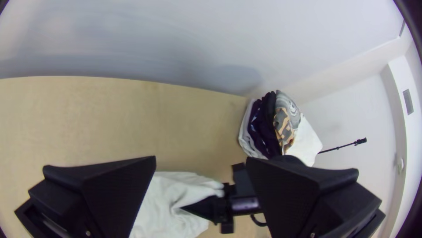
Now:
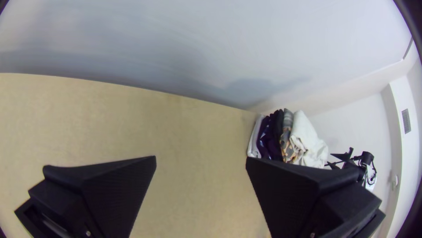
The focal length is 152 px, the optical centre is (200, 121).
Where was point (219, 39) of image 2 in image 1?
[195, 21]
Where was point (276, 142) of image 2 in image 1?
[269, 125]
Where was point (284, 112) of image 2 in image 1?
[276, 93]
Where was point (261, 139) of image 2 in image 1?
[252, 122]
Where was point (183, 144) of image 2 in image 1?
[164, 131]
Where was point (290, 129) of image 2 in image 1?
[284, 109]
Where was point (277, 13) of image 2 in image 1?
out of view
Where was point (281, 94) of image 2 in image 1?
[273, 78]
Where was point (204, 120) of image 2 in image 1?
[187, 106]
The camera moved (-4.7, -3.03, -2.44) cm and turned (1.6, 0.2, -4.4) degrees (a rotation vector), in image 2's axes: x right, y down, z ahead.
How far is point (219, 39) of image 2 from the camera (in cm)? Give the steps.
Match in image 1: (195, 21)
Lens distortion: too large to triangulate
Depth by eye ~ 37.1 cm
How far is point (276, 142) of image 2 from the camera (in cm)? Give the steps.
Match in image 1: (269, 125)
Lens distortion: too large to triangulate
Depth by eye ~ 46.4 cm
